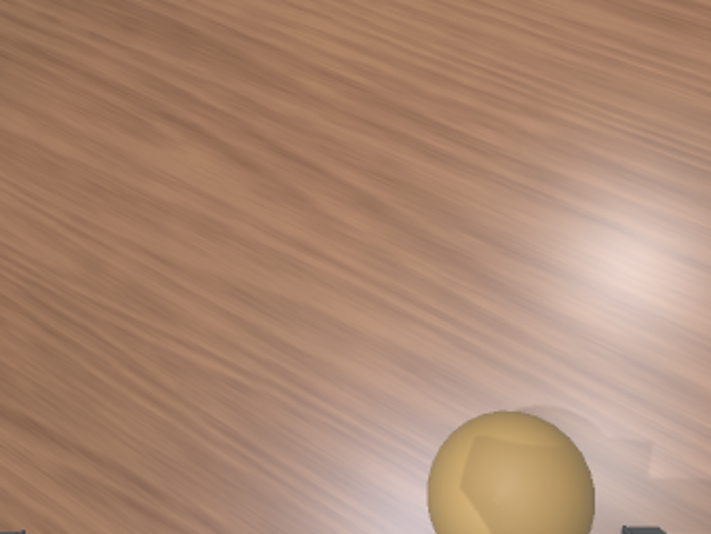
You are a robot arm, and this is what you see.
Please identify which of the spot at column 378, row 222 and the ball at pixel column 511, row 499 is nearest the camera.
The closer one is the ball at pixel column 511, row 499.
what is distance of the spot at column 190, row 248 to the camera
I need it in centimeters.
Approximately 44.8cm.
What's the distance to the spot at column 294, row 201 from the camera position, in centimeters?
Approximately 43.6cm.
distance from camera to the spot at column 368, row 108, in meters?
The camera is 0.434m from the spot at column 368, row 108.
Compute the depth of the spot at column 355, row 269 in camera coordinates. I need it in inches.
16.4in.
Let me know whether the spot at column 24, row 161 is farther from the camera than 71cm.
No.
